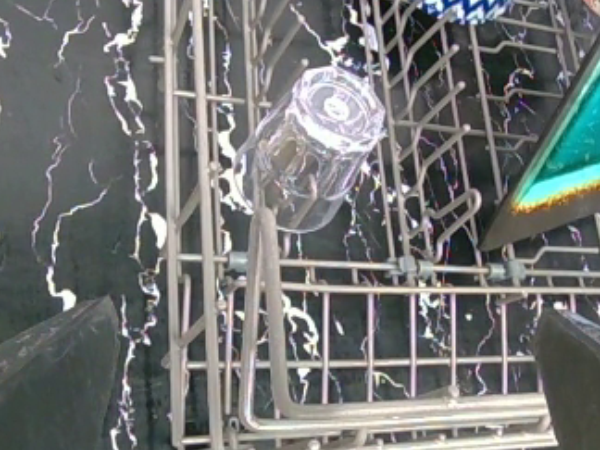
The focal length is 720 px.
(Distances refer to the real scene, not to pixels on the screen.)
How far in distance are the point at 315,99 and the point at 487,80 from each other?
0.995 feet

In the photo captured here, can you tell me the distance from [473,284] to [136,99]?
0.273 meters

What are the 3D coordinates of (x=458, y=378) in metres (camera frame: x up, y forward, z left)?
(-0.107, 0.498, -0.111)

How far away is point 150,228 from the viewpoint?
464 mm

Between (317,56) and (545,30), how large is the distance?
0.232 meters

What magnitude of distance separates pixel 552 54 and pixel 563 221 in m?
0.197

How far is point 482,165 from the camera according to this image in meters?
0.571

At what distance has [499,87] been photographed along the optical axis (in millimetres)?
605

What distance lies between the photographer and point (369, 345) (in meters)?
0.479

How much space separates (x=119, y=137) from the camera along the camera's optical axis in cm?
47.8

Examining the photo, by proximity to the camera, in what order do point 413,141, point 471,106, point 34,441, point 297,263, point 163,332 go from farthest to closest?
point 471,106 > point 413,141 > point 297,263 > point 163,332 > point 34,441

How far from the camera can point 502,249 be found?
546 millimetres

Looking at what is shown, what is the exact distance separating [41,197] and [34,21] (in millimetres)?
125

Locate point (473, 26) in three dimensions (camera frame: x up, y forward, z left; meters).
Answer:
(0.163, 0.590, -0.143)

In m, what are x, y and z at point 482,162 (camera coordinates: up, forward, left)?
(0.050, 0.572, -0.146)

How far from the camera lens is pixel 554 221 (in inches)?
20.21

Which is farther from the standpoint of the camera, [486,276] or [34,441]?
[486,276]

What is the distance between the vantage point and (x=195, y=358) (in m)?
0.435

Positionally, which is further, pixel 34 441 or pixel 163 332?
pixel 163 332

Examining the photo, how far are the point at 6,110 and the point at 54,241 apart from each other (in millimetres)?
91

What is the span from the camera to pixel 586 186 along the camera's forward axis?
0.508 m

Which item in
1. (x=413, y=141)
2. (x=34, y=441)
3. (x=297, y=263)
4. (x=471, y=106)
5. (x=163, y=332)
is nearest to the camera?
(x=34, y=441)

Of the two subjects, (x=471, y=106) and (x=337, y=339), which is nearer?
(x=337, y=339)
